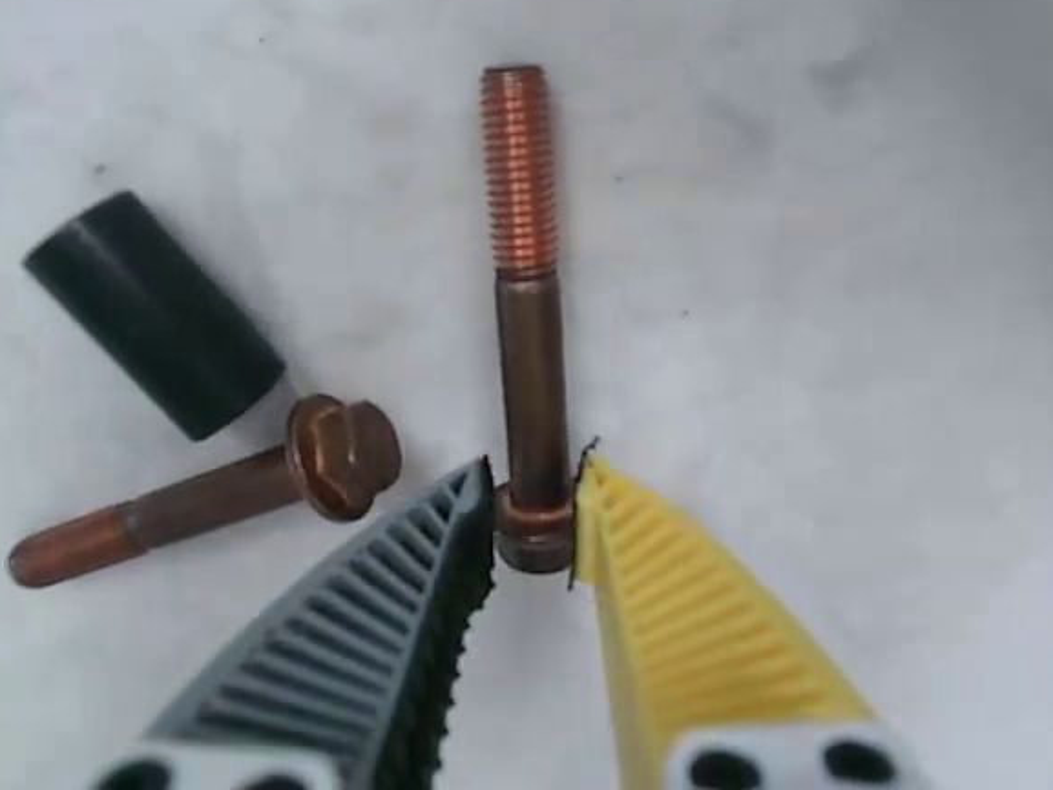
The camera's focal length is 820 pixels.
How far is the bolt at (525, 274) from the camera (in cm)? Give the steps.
Real size: about 7.5 cm
Opposite edges: (518, 66), (537, 572)
Size in pixels = sqrt((537 - 518)^2 + (572 - 66)^2) = 506 px
Distance = focal length * real size / size in pixels = 820 * 7.5 / 506 = 12.2 cm
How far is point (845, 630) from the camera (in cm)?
15.0
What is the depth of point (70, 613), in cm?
16.2
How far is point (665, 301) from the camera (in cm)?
13.2
